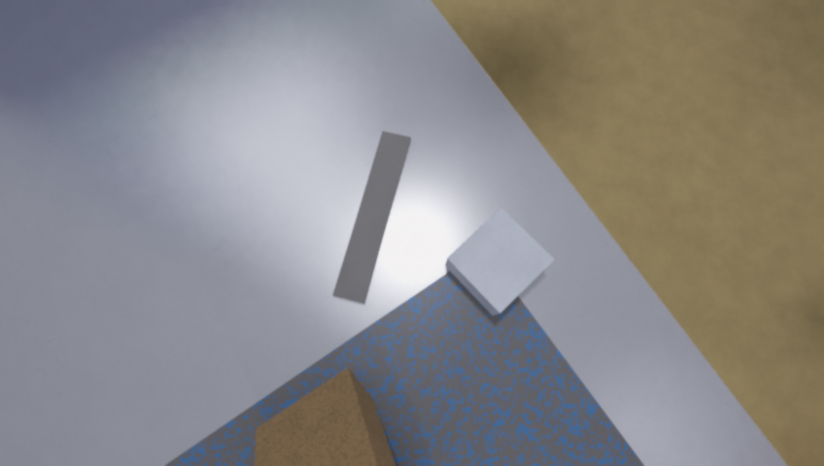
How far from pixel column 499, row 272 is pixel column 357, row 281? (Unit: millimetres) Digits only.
130
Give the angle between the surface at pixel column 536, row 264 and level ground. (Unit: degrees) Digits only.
0
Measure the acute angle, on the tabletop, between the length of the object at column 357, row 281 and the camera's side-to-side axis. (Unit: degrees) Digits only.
76
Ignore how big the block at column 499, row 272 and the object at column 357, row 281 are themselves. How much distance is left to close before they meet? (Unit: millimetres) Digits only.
63
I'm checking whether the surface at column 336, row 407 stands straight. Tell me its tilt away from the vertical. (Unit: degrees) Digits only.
38
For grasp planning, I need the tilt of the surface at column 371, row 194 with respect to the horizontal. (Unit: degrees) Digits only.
0
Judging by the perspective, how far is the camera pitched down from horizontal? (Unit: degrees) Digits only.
75
